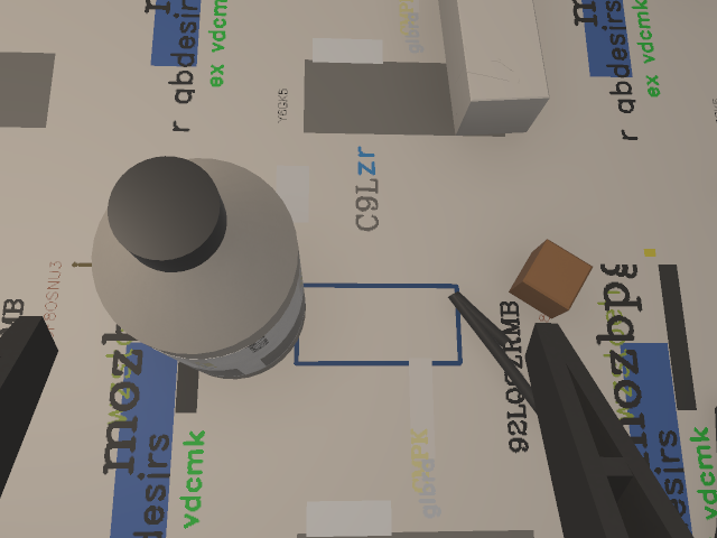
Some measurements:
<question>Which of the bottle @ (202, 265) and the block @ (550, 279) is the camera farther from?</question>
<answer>The block.</answer>
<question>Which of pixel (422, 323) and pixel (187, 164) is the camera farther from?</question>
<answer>Pixel (422, 323).</answer>
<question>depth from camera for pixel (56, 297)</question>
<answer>About 30.7 centimeters.</answer>
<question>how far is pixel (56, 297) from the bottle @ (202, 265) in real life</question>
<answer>About 16.0 centimeters.</answer>
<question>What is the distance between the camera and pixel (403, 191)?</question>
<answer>About 33.1 centimeters.</answer>
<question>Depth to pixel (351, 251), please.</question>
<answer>About 32.1 centimeters.</answer>
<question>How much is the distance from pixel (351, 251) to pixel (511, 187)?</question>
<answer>About 9.3 centimeters.</answer>
